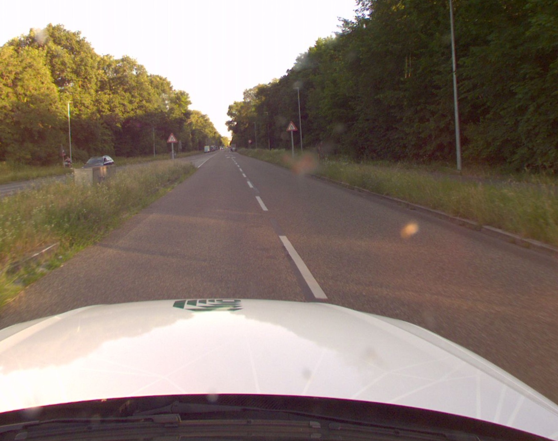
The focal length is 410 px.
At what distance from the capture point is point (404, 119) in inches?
954

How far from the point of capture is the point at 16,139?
4331cm

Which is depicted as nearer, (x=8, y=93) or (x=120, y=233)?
(x=120, y=233)

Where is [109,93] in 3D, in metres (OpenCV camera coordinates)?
(-28.06, -20.45, 62.91)

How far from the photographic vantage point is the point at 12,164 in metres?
37.6

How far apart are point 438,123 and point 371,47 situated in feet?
22.0

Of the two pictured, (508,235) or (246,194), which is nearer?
(508,235)

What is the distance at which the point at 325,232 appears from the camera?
7866mm

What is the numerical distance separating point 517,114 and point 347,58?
36.2 feet

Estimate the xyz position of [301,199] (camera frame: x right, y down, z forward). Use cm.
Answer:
(58, -64, 1269)

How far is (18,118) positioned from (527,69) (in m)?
49.1

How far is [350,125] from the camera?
32.8 m

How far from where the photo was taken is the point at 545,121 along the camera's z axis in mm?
14537

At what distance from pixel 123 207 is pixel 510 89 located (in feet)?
48.5

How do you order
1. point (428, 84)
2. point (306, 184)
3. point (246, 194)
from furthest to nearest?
point (428, 84), point (306, 184), point (246, 194)

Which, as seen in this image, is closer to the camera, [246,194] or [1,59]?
[246,194]

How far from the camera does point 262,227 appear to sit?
8.17 meters

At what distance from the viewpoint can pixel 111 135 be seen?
6270cm

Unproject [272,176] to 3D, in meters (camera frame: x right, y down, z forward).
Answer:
(-0.45, -2.27, 22.06)

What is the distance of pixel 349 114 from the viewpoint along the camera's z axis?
3152 centimetres

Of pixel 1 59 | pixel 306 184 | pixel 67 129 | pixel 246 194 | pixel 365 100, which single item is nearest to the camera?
pixel 246 194

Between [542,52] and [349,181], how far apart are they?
24.1 ft

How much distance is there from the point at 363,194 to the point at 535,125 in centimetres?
639
